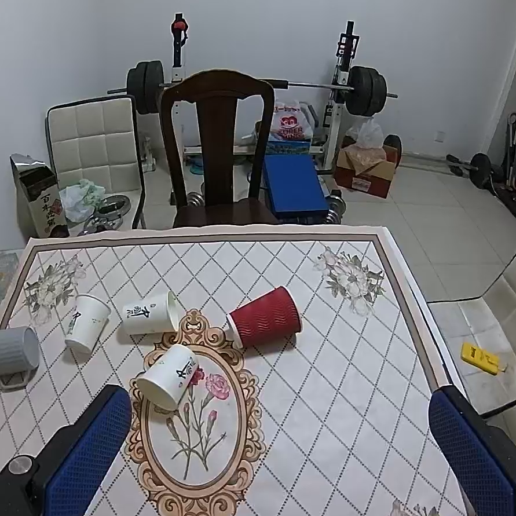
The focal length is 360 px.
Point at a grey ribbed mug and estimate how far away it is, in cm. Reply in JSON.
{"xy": [7, 351], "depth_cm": 47.3}
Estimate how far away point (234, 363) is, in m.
0.596
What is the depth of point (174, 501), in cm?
42.9
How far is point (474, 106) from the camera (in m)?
2.365
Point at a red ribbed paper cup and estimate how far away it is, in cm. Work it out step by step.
Position in the image: (268, 319)
Edge pixels: (232, 336), (295, 306)
Apparent size = sqrt((295 - 232)**2 + (336 - 306)**2) = 70 px
Real size ~ 11.5 cm
Distance from the camera = focal length * real size / apparent size = 360 * 11.5 / 70 = 59.1 cm
